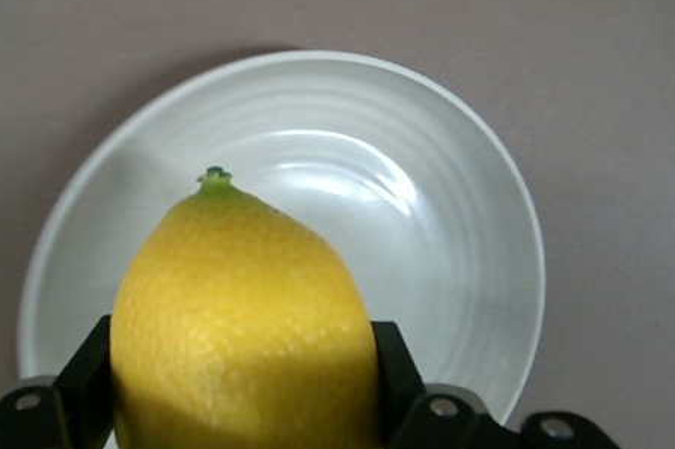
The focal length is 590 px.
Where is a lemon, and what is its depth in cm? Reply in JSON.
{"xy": [243, 344], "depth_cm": 11.1}
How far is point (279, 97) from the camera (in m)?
0.207
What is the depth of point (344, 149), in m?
0.223
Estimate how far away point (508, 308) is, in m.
0.238
